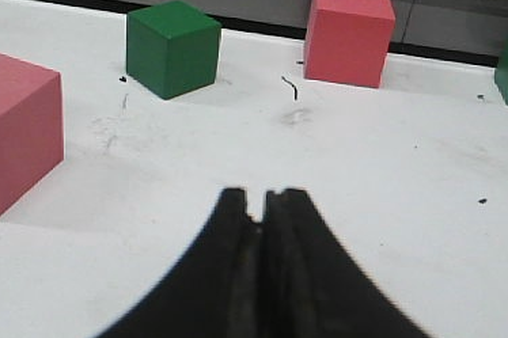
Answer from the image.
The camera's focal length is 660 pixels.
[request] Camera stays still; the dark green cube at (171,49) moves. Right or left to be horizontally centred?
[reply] right
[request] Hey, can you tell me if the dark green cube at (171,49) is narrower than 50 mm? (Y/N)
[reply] N
